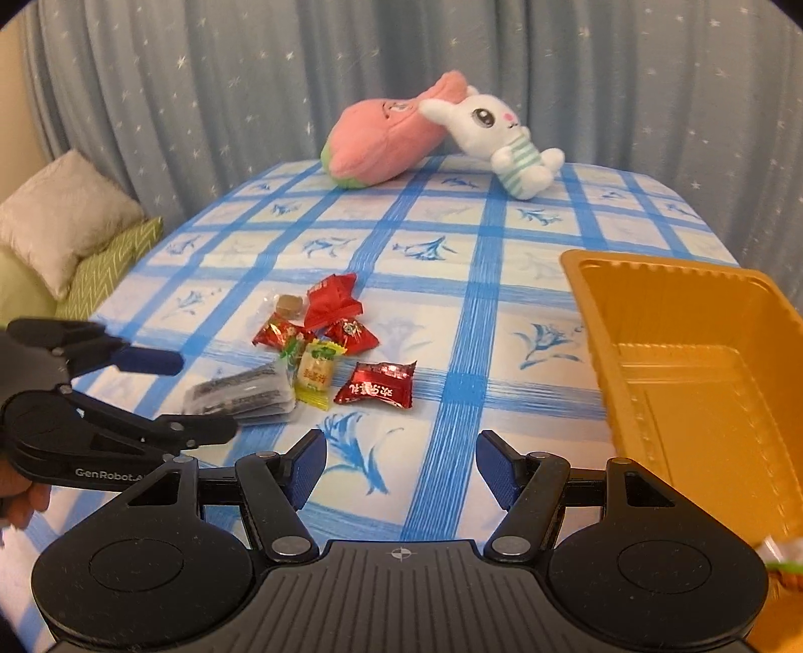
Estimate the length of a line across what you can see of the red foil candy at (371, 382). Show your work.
Actual span ≈ 4.0 cm
Opposite edges: (348, 381), (411, 385)
Apparent span = √((411 - 348)² + (385 - 381)²) = 63 px
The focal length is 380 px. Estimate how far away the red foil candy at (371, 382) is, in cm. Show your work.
Depth = focal length × actual span / apparent span = 380 × 4.0 / 63 = 24.1 cm
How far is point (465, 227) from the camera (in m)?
0.392
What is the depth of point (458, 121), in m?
0.384
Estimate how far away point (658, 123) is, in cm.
49.8
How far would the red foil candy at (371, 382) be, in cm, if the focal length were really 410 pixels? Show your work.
Depth = focal length × actual span / apparent span = 410 × 4.0 / 63 = 26.0 cm
